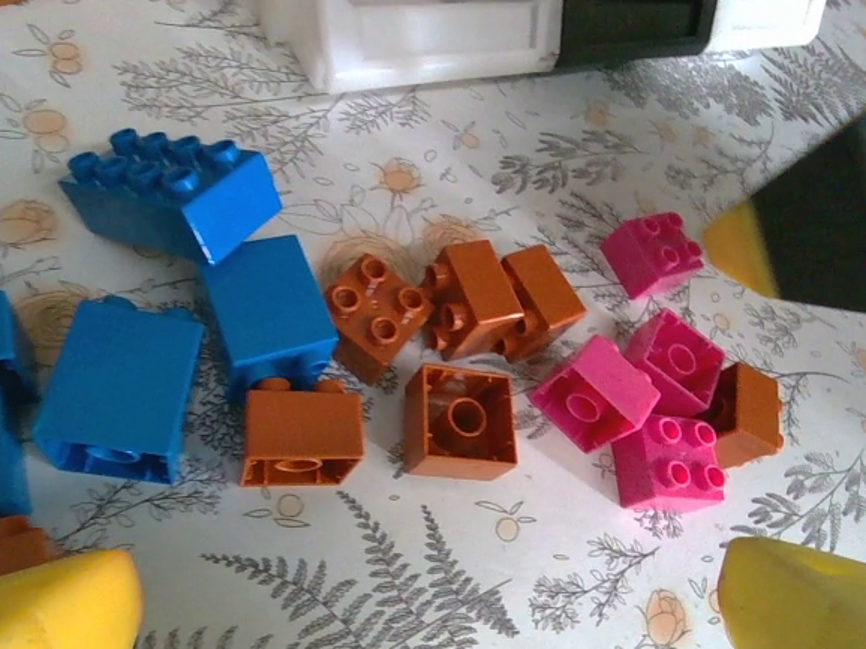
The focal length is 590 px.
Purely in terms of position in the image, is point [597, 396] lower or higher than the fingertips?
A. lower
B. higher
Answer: B
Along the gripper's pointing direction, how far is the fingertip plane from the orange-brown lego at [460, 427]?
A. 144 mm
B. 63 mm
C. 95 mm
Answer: C
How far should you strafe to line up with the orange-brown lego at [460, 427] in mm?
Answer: right: 12 mm
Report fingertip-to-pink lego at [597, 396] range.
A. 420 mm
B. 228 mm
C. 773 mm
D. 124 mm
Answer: D
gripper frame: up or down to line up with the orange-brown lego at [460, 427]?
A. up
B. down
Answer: B
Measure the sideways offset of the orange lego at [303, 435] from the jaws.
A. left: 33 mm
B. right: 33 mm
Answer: A
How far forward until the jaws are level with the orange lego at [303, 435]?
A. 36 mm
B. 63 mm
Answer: B
